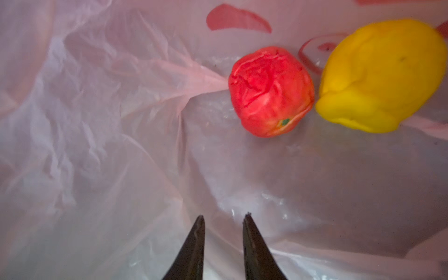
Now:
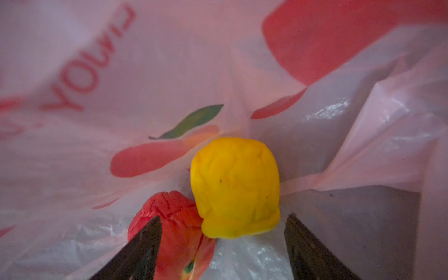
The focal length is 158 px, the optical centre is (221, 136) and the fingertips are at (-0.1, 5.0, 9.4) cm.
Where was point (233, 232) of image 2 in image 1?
[374, 110]
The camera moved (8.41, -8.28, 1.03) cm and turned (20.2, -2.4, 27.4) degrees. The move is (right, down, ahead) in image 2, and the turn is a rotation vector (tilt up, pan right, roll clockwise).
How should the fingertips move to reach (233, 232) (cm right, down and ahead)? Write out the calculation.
Same point in image 1: (374, 110)
Lens distortion: small
With the camera's turn undone = (374, 110) rotated by (-20.2, 2.4, -27.4) degrees = (360, 97)
Shift in y = 97 - 232 = -135 px
Pixels from centre = 97 - 136 = -39 px
Depth = (focal length · move down - pixels from centre · move ahead) / shift = (158 · (-8.28) - (-39) · 1.03) / (-135) = (-1308.24 - (-40.17)) / (-135) = -1268.07 / (-135) = 9.4 cm
Right of the camera ≈ 0.7 cm
Down from the camera ≈ 5.4 cm
From the fingertips = (right, down, depth) - fingertips = (0.7, 5.4, 9.4) - (-0.1, 5.0, 9.4) = (0.8, 0.4, 0.0) cm
Between the fingers? yes
